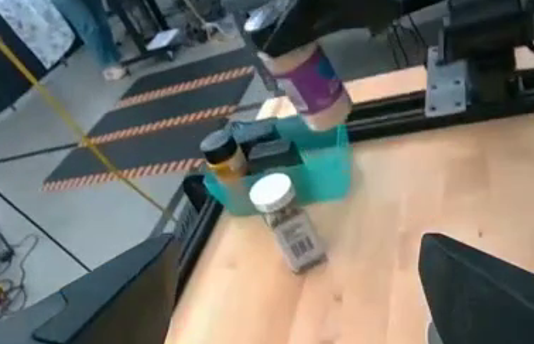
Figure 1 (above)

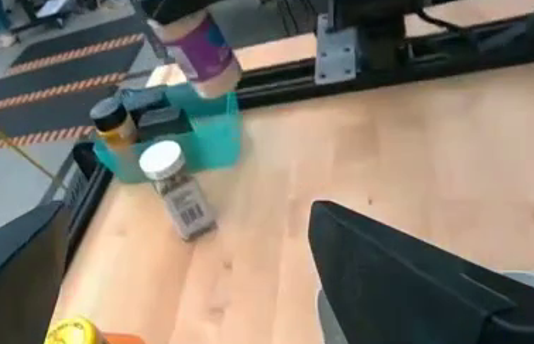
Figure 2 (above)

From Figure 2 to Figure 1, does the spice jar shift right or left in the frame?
Right.
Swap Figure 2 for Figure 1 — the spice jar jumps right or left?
Right.
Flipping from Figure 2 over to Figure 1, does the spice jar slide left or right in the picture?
Right.
